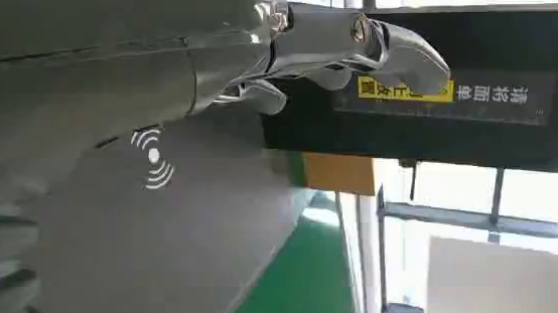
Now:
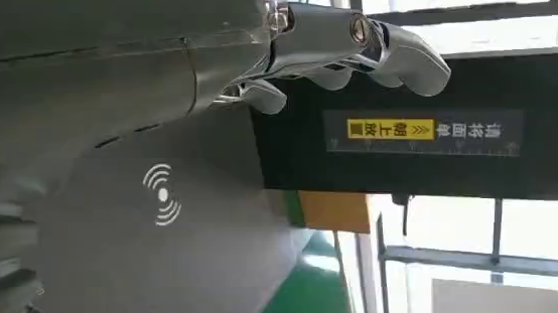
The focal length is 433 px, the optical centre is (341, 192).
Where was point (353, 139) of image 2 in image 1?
[363, 98]
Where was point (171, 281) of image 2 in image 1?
[166, 247]
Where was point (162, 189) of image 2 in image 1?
[153, 149]
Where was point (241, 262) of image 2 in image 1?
[240, 225]
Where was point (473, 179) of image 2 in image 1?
[495, 148]
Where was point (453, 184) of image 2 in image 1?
[471, 152]
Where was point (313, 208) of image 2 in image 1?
[316, 170]
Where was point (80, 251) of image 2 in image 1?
[62, 218]
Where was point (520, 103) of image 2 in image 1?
[553, 65]
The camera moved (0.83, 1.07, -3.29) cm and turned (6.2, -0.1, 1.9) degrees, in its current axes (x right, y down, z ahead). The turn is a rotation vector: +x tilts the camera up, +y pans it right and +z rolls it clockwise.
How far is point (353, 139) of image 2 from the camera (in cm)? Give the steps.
Match in image 1: (363, 98)
Lens distortion: small
With the camera's turn undone = (363, 98) rotated by (-6.2, 0.1, -1.9) degrees = (361, 145)
Disparity in x = 361 - 353 = 8 px, too small to triangulate
Estimated depth: about 47.8 cm
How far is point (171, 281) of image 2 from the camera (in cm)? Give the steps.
Match in image 1: (166, 247)
Lens distortion: small
With the camera's turn undone = (166, 247) rotated by (-6.2, 0.1, -1.9) degrees = (166, 301)
Disparity in y = 301 - 281 = 20 px
Pixels from centre = 301 - 192 = 109 px
Depth = (focal length * move down - pixels from centre * move ahead) / disparity = (433 * 1.07 - 109 * (-3.29)) / 20 = (463.31 - (-358.61)) / 20 = 821.92 / 20 = 41.1 cm
